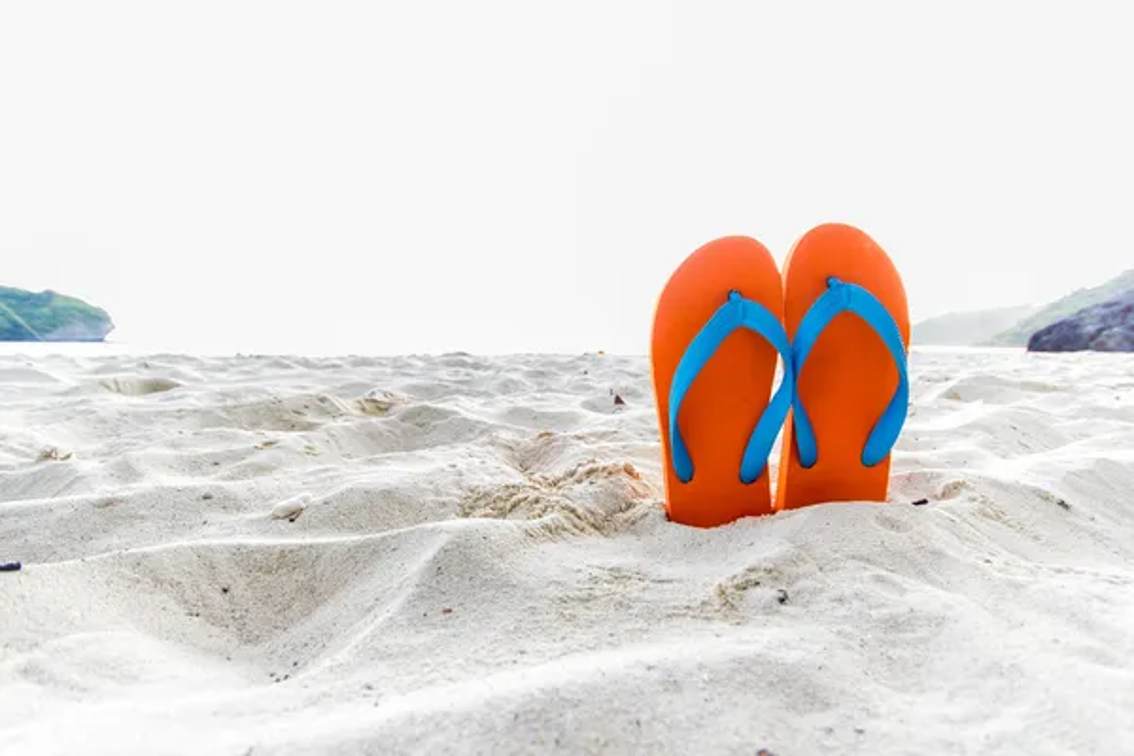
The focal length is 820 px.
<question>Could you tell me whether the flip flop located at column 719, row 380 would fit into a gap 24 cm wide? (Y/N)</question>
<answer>Y.</answer>
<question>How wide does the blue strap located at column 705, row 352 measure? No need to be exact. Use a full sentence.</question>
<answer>The real width of the blue strap located at column 705, row 352 is roughly 9 cm.</answer>
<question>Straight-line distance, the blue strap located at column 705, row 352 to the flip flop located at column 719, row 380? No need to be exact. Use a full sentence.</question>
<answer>In the real scene, the blue strap located at column 705, row 352 and the flip flop located at column 719, row 380 are separated by 3 cm, point to point.</answer>
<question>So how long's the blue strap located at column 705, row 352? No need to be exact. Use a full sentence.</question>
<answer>At its longest, the blue strap located at column 705, row 352 measures roughly 14 cm.</answer>
